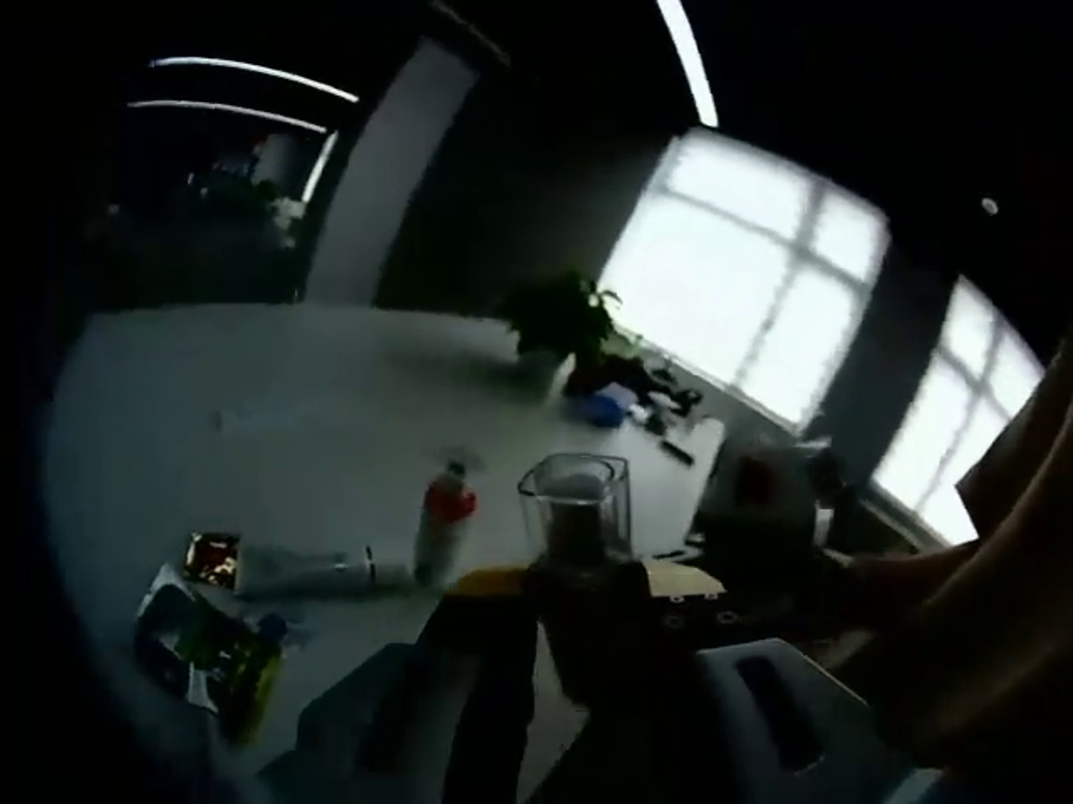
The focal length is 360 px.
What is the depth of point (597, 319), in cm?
102.1
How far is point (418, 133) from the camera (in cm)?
185.9
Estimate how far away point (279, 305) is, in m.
0.74
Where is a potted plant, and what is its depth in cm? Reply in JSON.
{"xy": [560, 319], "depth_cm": 97.8}
